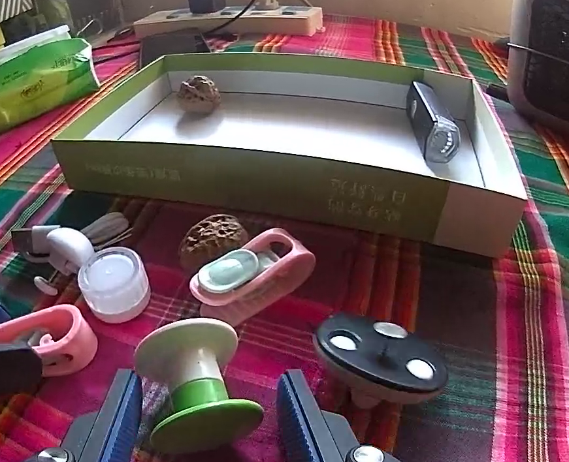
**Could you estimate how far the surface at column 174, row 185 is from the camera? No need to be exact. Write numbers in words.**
Twenty centimetres.

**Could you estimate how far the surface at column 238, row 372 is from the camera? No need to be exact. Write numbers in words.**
Thirteen centimetres.

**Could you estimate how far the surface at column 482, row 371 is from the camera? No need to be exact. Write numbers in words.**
Thirteen centimetres.

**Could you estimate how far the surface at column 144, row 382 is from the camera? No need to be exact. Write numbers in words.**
Thirteen centimetres.

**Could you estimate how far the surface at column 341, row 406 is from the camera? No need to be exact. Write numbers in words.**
Twelve centimetres.

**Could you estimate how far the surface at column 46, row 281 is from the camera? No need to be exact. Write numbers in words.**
Sixteen centimetres.

